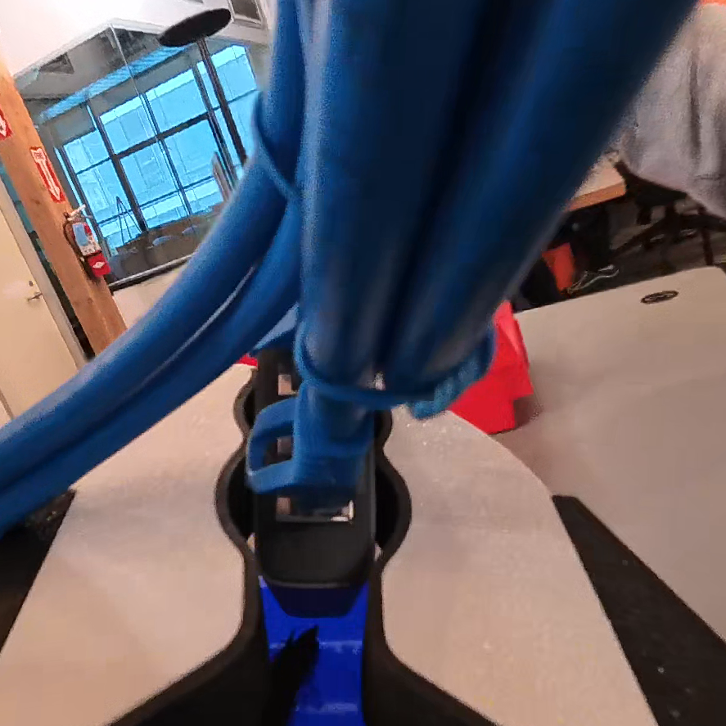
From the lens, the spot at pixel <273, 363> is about 0.104 meters away.
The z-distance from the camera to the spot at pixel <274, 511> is 0.097 meters.
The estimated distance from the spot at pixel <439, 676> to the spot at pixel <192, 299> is 0.049 meters.
